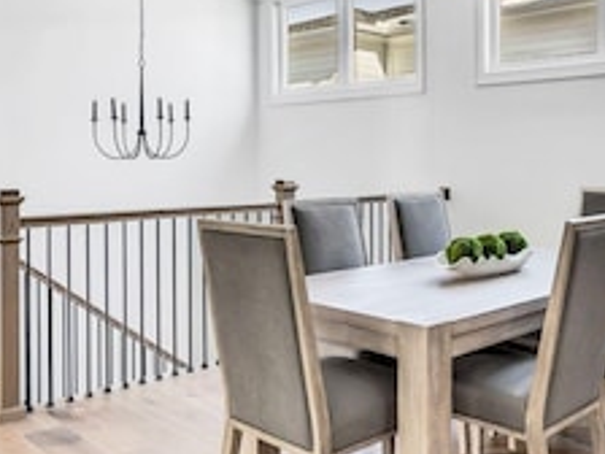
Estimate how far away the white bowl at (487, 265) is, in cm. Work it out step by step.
Endpoints: (444, 273), (528, 261)
True span ≈ 30.7 cm
Span in the image = √((528 - 444)² + (273 - 261)²) = 85 px
Focal length ≈ 800 px
Depth = focal length × true span / span in the image = 800 × 30.7 / 85 = 288.9 cm
